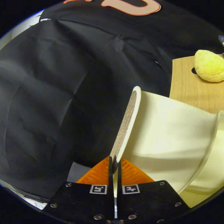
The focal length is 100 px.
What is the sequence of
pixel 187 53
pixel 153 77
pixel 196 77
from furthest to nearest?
1. pixel 153 77
2. pixel 187 53
3. pixel 196 77

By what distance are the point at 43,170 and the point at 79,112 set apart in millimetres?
647

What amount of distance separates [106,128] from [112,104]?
21.9 cm

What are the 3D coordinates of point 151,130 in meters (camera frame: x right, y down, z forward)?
(0.063, 0.033, 0.154)

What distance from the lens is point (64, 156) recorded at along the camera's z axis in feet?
2.115

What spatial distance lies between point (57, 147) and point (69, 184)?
2.271 ft

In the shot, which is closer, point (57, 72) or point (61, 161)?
point (57, 72)

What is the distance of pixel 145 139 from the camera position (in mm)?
153

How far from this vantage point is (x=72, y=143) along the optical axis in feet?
2.191

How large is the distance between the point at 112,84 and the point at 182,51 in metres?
0.648

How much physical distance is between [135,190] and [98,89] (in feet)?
2.307

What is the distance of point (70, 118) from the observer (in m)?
0.644

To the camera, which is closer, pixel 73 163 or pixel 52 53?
pixel 52 53

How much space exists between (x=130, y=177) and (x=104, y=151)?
0.795 meters

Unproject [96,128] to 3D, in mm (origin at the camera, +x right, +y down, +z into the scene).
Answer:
(-114, 145, 750)

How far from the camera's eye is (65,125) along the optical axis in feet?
2.073

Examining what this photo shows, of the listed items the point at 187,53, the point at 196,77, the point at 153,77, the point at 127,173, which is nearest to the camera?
the point at 127,173

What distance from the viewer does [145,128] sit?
15.5 cm

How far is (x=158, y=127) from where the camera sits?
155 mm

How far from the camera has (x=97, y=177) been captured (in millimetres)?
85

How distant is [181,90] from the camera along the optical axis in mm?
399

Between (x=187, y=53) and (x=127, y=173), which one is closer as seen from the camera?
(x=127, y=173)

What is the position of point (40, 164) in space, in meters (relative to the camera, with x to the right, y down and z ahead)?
(-0.567, 0.456, 0.547)
